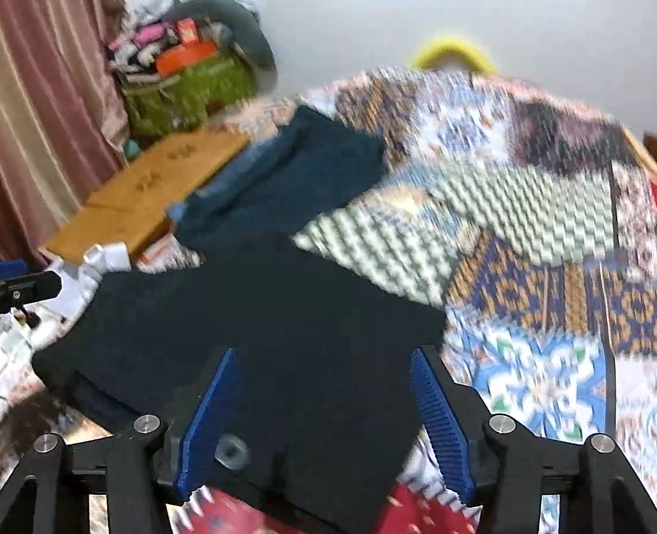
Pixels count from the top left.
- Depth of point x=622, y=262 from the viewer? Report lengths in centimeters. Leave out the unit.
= 32.2
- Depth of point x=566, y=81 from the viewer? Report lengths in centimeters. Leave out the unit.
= 107.8
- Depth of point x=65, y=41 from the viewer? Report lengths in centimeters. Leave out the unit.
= 115.1
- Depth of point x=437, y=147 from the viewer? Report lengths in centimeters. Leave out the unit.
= 61.3
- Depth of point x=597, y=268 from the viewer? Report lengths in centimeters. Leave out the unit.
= 33.7
